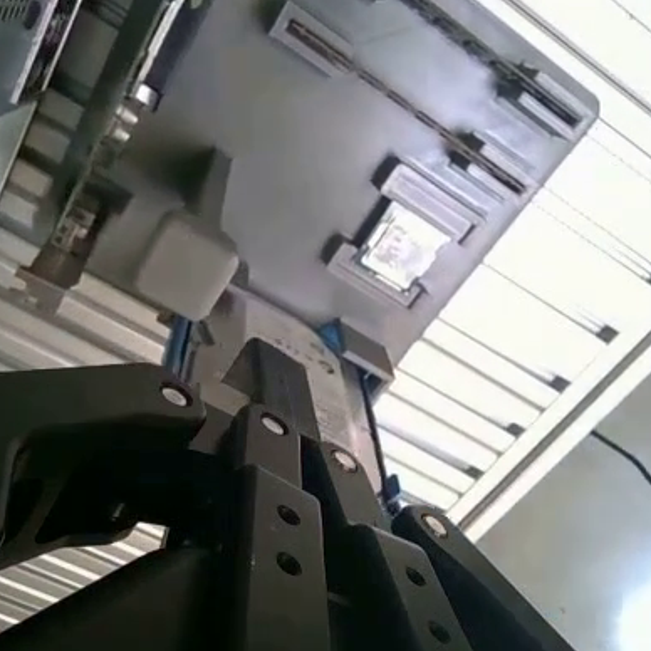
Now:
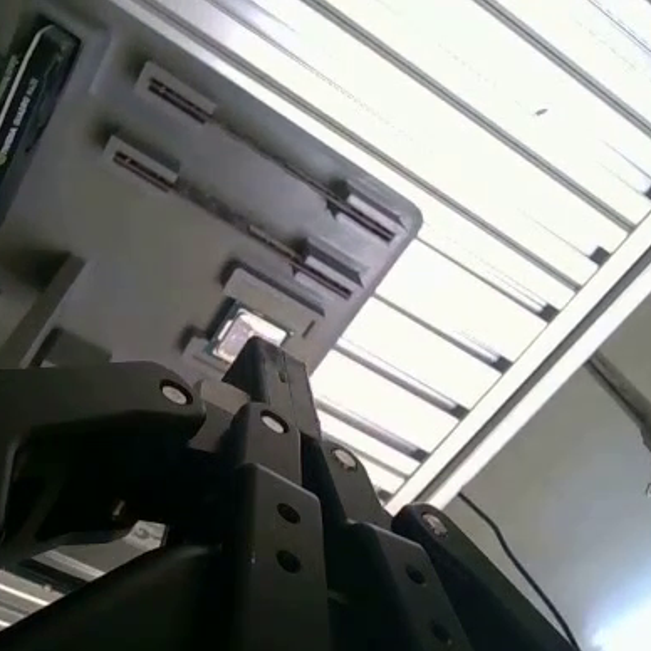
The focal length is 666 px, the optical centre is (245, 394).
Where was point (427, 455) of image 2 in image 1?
[566, 384]
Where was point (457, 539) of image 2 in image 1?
on the gripper
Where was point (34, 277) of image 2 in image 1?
[173, 178]
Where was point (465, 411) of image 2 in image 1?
[614, 333]
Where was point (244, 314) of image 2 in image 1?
[400, 217]
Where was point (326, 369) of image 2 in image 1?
[472, 286]
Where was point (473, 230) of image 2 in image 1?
[649, 126]
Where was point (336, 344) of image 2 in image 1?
[485, 259]
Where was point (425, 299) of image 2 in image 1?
[587, 205]
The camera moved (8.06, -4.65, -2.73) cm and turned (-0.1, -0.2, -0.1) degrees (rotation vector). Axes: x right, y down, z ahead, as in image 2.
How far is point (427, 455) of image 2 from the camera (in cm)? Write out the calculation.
Match in image 1: (566, 384)
Lens distortion: small
Corrected for the turn = (566, 384) rotated by (0.1, 0.2, 0.1) degrees = (569, 383)
Disparity in x = 569 − 427 = 142 px
Pixels from centre = 569 − 245 = 324 px
Depth = (focal length × move right − pixels from centre × move ahead) ÷ disparity = (666 × 8.06 − 324 × (-2.73)) ÷ 142 = (5367.96 − (-884.52)) ÷ 142 = 6252.48 ÷ 142 = 44.0 cm
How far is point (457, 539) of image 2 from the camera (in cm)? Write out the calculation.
Match in image 1: it moves with the camera, so can't triangulate
Depth by eye ≈ 11.5 cm
